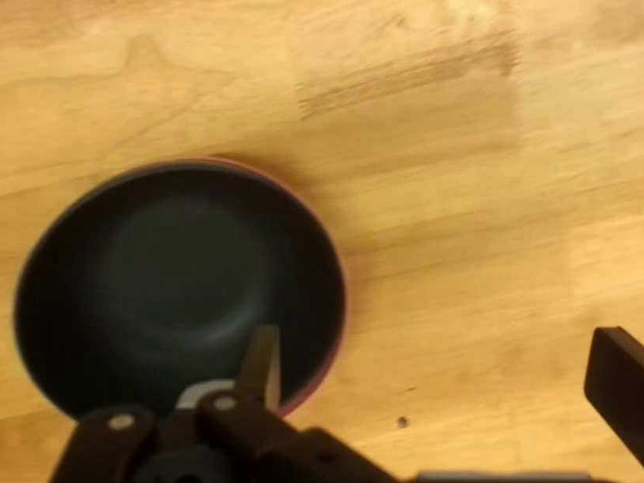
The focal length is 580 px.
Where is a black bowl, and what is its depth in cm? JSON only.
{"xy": [184, 257], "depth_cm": 37.7}
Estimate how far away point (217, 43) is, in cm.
34.6
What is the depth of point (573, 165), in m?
0.371
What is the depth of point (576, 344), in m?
0.408
